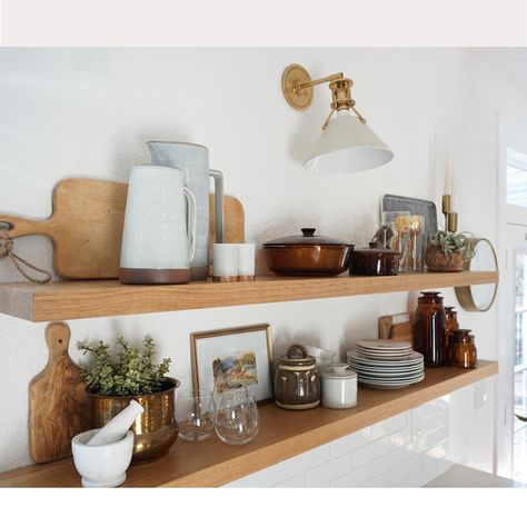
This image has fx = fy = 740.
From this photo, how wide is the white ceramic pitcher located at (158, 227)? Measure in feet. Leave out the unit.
0.5

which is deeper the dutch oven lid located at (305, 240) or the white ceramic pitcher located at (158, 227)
dutch oven lid

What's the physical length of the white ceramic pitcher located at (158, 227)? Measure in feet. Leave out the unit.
0.8

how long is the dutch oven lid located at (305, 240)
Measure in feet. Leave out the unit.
0.7

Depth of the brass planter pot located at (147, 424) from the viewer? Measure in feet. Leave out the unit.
5.1

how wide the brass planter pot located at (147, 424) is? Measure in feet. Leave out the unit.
0.6

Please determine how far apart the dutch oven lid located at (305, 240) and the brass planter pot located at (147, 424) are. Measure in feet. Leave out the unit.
2.0

